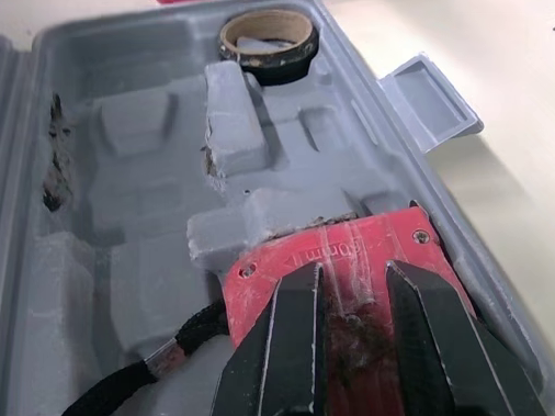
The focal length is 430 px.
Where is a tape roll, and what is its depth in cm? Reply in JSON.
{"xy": [285, 44], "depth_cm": 19.5}
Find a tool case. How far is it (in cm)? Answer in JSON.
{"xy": [86, 175], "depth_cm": 15.7}
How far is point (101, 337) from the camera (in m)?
0.118
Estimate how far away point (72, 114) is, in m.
0.173
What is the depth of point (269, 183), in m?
0.146
